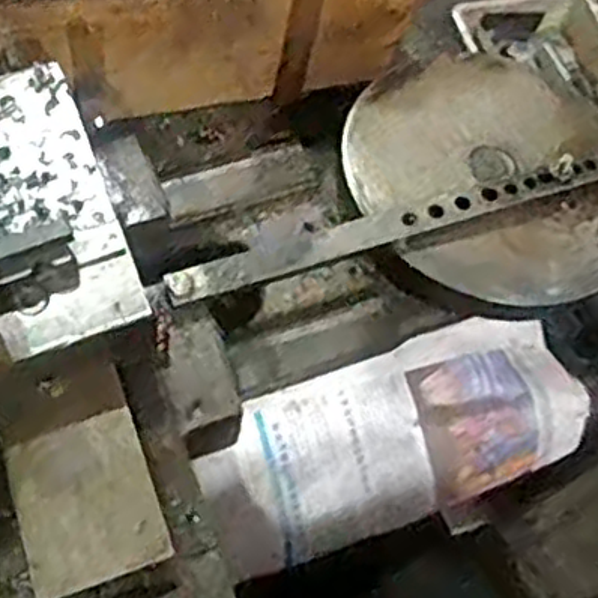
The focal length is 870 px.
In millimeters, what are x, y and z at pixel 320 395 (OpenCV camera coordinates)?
(12, 63, 619)

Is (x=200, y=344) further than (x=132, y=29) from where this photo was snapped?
No

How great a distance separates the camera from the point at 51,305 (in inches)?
17.48

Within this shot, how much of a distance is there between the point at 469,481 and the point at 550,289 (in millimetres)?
162

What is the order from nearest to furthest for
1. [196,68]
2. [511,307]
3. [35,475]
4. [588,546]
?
[35,475], [511,307], [196,68], [588,546]

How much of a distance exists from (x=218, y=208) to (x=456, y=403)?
0.686 ft

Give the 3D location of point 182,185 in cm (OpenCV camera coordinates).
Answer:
(-7.6, -7.4, 56.5)

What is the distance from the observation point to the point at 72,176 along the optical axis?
0.474 m

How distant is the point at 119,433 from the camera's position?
1.501ft

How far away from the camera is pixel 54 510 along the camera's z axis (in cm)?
44.0

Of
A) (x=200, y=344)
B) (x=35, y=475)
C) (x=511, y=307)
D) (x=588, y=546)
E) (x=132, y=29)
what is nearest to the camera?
(x=35, y=475)

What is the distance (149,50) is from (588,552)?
1031mm

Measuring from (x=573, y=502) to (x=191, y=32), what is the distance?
98.5 centimetres

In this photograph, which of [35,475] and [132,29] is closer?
[35,475]

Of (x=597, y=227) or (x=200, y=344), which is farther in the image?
(x=597, y=227)

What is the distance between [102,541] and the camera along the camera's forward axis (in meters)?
0.436

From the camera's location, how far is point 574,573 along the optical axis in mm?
1381

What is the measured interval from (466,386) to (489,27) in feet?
1.137

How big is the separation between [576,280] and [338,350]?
0.497 feet

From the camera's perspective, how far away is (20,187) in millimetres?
467

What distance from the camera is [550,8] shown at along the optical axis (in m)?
0.812

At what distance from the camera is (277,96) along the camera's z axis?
2.449 feet

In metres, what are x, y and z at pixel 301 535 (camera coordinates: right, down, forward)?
(-0.002, 0.150, 0.611)
